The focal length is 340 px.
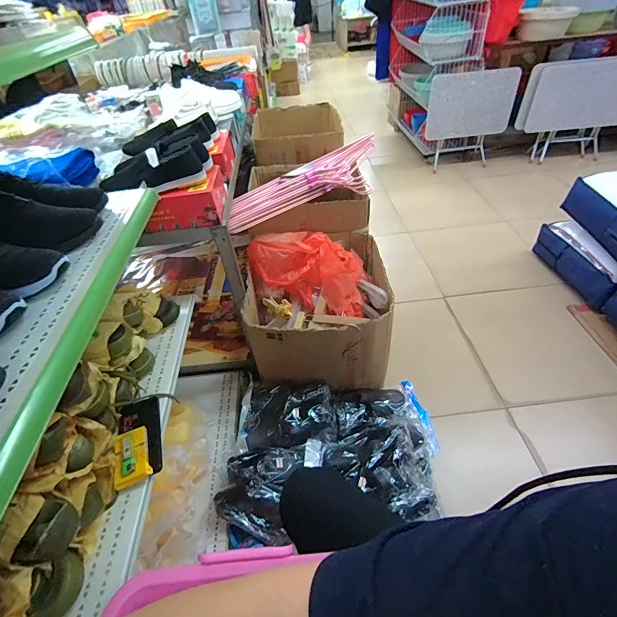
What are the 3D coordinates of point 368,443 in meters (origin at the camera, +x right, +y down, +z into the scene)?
(0.167, 0.375, 0.956)

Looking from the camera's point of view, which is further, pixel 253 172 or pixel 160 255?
pixel 160 255

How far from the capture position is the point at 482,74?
2.203 m

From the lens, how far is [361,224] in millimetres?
1203

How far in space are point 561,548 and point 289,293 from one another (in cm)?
100.6

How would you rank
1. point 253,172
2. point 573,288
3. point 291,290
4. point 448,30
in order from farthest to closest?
point 448,30
point 573,288
point 253,172
point 291,290

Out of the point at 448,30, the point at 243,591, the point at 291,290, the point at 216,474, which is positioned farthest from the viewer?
the point at 448,30

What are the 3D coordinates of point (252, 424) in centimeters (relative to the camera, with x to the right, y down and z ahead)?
(-16.7, 34.7, 103.2)

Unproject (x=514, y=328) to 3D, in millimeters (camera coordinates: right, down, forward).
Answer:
(959, 94, 1603)

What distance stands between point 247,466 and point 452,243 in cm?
168.4

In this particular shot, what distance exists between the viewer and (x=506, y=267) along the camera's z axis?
1896mm

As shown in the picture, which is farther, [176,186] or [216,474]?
[216,474]

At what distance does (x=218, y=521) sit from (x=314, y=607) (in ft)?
2.709

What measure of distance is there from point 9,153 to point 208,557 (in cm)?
97.4

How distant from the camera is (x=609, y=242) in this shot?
138.7cm

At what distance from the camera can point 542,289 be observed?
1.573 m

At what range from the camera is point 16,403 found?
391 mm

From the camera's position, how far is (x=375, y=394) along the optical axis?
3.728ft

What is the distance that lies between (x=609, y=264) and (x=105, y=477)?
6.080 ft

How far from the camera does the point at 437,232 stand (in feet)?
6.628

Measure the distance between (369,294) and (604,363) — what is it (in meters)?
1.080

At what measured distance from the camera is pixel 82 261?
563 mm

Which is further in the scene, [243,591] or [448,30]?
[448,30]
